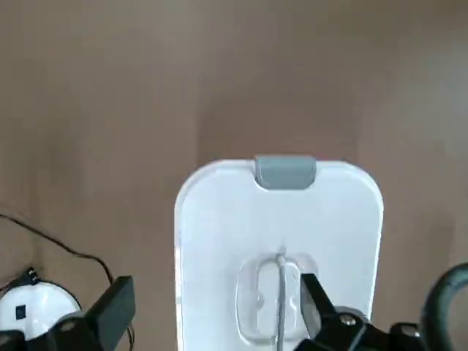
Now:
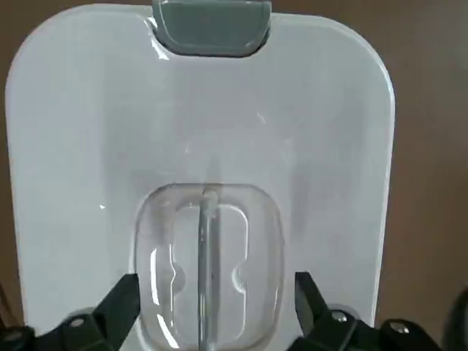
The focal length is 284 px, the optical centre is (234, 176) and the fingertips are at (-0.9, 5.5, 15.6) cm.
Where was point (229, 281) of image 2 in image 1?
[288, 303]
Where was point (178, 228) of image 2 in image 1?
[261, 275]
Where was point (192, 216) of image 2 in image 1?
[270, 268]
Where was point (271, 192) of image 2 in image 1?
[313, 255]
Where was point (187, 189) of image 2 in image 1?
[267, 255]
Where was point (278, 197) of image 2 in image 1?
[317, 257]
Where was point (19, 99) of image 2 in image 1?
[185, 215]
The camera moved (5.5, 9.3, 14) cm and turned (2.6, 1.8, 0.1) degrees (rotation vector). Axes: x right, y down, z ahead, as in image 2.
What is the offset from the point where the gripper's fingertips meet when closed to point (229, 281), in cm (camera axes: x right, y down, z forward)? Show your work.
Match in image 1: (288, 303)
Lens distortion: small
With the camera's turn undone = (288, 303) rotated by (-2.6, -1.8, -0.1) degrees = (280, 318)
Disparity in x = 280 − 229 = 51 px
Pixels from centre = 280 − 234 = 46 px
Depth = (focal length × move right − pixels from centre × move ahead) ÷ disparity = (284 × 5.5 − 46 × 14) ÷ 51 = (1562 − 644) ÷ 51 = 918 ÷ 51 = 18.0 cm
Right of the camera = (x − centre x) × depth ÷ focal length = (229 − 234) × 18.0 ÷ 284 = -0.3 cm
Down from the camera = (y − centre y) × depth ÷ focal length = (281 − 176) × 18.0 ÷ 284 = 6.7 cm
From the fingertips = (right, down, depth) − fingertips = (-0.3, 6.7, 18.0) − (-0.9, 5.5, 15.6) = (0.6, 1.2, 2.4) cm
Would the fingertips close on that exact spot? no
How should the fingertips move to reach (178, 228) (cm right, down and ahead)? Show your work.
Match in image 1: (261, 275)
Lens distortion: small
With the camera's turn undone = (261, 275) rotated by (-2.6, -1.8, -0.1) degrees = (253, 289)
Disparity in x = 253 − 178 = 75 px
Pixels from centre = 253 − 234 = 19 px
Depth = (focal length × move right − pixels from centre × move ahead) ÷ disparity = (284 × 5.5 − 19 × 14) ÷ 75 = (1562 − 266) ÷ 75 = 1296 ÷ 75 = 17.3 cm
Right of the camera = (x − centre x) × depth ÷ focal length = (178 − 234) × 17.3 ÷ 284 = -3.4 cm
Down from the camera = (y − centre y) × depth ÷ focal length = (228 − 176) × 17.3 ÷ 284 = 3.2 cm
From the fingertips = (right, down, depth) − fingertips = (-3.4, 3.2, 17.3) − (-0.9, 5.5, 15.6) = (-2.5, -2.3, 1.7) cm
Would the fingertips close on that exact spot? no
